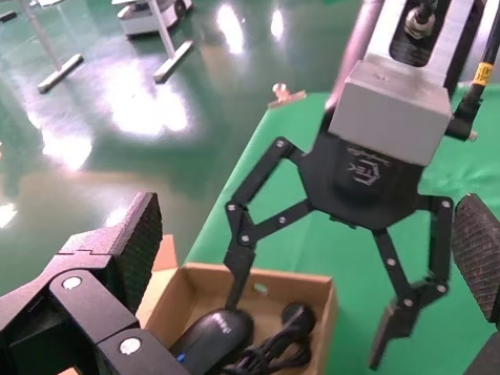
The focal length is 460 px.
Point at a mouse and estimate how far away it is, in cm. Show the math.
Location: (217, 336)
Endpoints: (197, 319), (233, 359)
Span in the image = sqrt((233 - 197)**2 + (359 - 319)**2) = 54 px
Real span ~ 5.8 cm
Distance from the camera = focal length * real span / span in the image = 460 * 5.8 / 54 = 49.4 cm
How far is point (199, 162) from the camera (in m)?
2.08
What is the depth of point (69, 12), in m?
4.56
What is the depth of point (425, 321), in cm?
46.4
